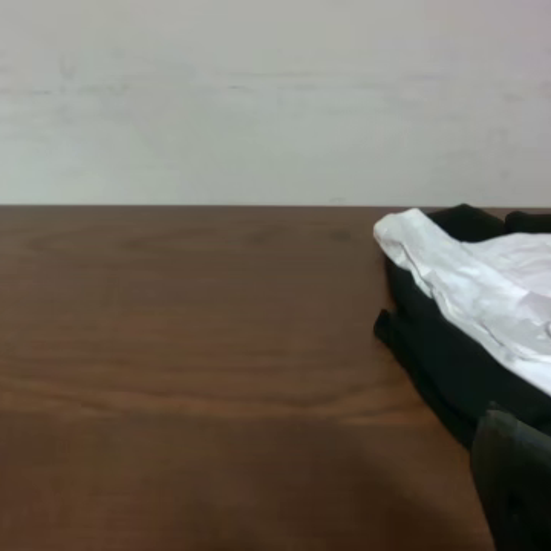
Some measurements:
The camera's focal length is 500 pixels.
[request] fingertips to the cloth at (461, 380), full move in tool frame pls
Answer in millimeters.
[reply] The gripper should go 153mm right, 125mm down and 193mm forward.
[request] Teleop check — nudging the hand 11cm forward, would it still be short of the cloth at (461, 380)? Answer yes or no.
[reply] Yes.
